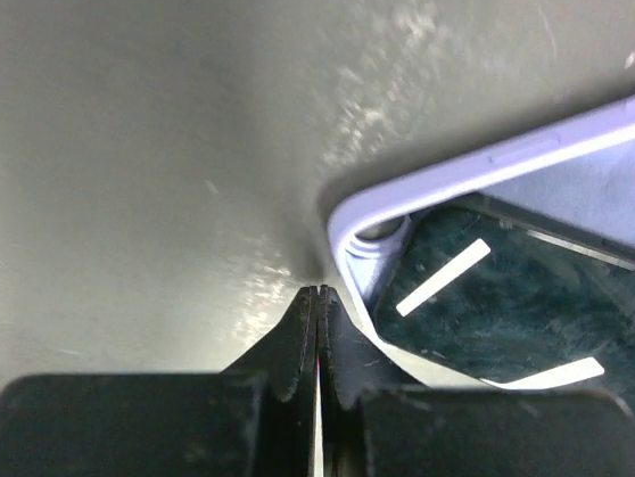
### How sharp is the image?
Somewhat soft and blurry.

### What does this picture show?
A close view past dark gripper jaws of a lavender frame-like case with a dark panel and white strips inside it, resting on a grey surface.

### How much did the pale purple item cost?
The photo can't tell.

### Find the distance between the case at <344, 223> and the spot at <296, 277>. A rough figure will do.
3cm.

